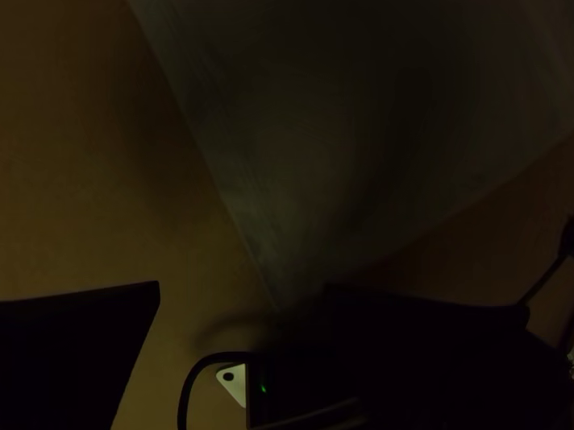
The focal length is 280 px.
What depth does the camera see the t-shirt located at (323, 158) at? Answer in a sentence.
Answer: The z-distance from the camera to the t-shirt located at (323, 158) is 13 centimetres.
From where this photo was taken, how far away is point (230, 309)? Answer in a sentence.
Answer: From the look of it, point (230, 309) is 15 centimetres from the camera.
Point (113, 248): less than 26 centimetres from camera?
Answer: yes
